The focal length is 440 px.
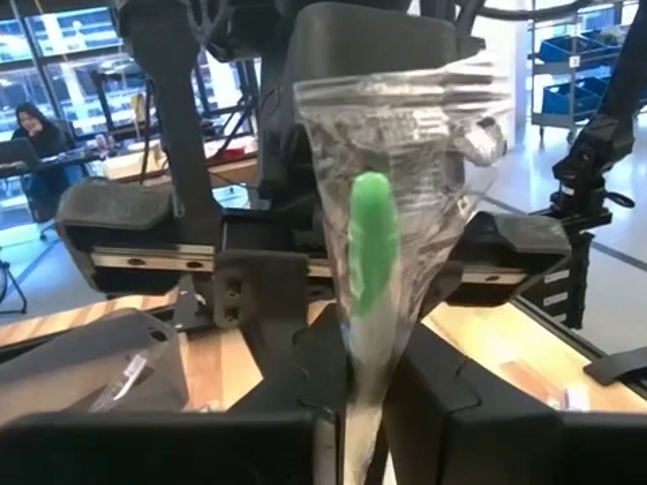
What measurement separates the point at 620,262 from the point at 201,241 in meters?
2.586

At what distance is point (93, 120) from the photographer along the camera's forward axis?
141.31 inches

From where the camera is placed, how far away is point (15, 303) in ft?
9.178

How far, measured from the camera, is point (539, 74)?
4210mm

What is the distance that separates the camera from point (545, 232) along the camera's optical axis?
16.4 centimetres

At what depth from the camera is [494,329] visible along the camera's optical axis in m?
0.497

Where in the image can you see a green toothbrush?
(372,256)

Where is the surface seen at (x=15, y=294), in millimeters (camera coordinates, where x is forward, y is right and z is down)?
(2888, -2050, 346)

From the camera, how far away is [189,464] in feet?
0.113

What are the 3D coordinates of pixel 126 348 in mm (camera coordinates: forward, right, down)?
(527, -239, 128)

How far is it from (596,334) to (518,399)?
6.570 feet

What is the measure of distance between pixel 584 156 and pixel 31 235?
4.087 meters

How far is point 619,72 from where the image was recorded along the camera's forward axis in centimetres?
65.7

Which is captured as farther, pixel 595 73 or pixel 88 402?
pixel 595 73

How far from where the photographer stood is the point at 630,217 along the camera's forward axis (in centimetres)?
266.4

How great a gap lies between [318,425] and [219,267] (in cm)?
11.0

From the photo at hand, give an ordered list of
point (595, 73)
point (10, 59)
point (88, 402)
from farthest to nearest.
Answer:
point (595, 73) > point (10, 59) > point (88, 402)
